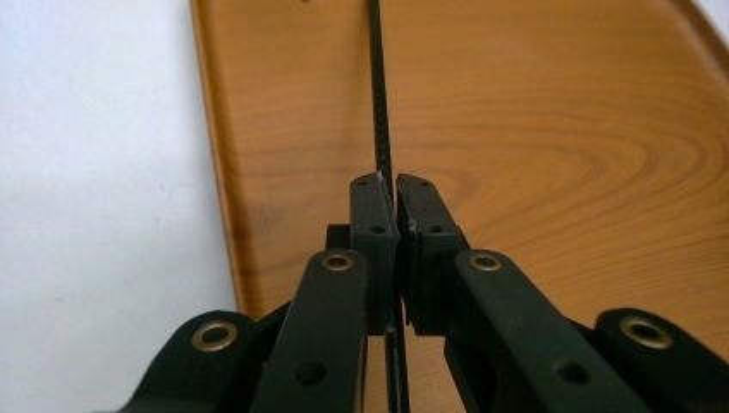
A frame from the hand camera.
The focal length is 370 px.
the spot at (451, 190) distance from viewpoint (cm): 17.7
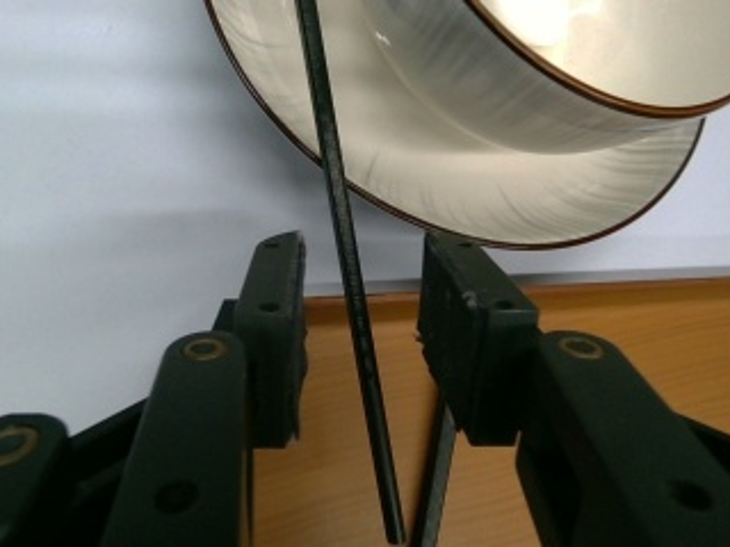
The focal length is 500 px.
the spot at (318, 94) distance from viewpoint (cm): 12.3
